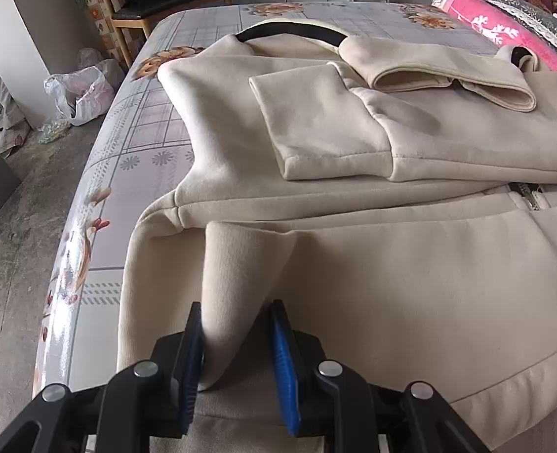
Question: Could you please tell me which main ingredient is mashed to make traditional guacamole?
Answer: Avocado

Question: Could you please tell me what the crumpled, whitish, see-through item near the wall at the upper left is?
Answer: A plastic bag

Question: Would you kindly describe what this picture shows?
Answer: A dark gripper is at a beige garment laid out on a table with a grey patterned cover, with part of a wooden chair and a plastic bag in the background.

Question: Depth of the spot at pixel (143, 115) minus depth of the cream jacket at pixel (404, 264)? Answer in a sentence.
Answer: Taking the cream jacket at pixel (404, 264) as the reference, the spot at pixel (143, 115) is farther away by 10.0 cm.

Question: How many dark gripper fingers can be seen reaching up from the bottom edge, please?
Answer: Two gripper fingers can be seen.

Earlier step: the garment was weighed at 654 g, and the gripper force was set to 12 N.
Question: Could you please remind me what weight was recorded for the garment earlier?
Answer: The recorded weight was 654 g.

